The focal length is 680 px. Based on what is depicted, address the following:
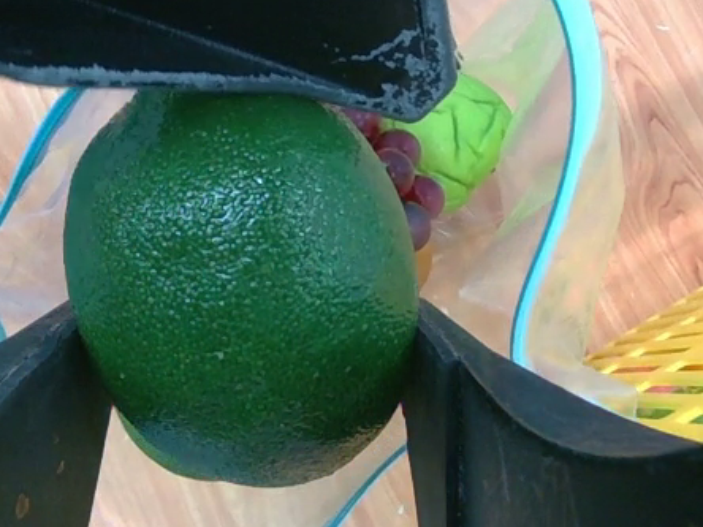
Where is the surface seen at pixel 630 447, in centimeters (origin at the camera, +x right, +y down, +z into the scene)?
(2.6, 1.7, 6.9)

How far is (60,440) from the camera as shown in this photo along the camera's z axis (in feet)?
0.36

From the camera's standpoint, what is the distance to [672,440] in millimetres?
72

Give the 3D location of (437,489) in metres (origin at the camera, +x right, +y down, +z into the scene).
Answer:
(0.013, 0.035, 0.111)

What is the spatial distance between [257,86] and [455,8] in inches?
12.55

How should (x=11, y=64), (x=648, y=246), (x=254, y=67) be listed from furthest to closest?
(x=648, y=246)
(x=254, y=67)
(x=11, y=64)

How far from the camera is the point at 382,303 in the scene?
0.372 ft

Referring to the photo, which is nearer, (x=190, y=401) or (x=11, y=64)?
(x=11, y=64)

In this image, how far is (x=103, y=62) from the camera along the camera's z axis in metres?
0.08

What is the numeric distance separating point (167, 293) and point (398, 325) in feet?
0.13

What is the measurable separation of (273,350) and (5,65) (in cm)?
5.4

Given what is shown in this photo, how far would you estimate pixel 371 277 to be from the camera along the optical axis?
0.365ft

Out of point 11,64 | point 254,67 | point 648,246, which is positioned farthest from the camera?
point 648,246

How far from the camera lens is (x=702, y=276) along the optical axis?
396 millimetres

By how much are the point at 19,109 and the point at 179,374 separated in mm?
288

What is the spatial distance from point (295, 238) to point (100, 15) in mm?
42

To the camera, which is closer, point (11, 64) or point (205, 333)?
point (11, 64)

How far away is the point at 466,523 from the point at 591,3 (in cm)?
38.5

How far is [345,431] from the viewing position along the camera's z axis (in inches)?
4.54

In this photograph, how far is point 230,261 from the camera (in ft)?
0.33

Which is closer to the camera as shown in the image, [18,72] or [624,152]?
[18,72]

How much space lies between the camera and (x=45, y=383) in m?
0.10

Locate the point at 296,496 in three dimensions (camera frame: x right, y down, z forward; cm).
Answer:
(-2.8, 11.3, 33.7)
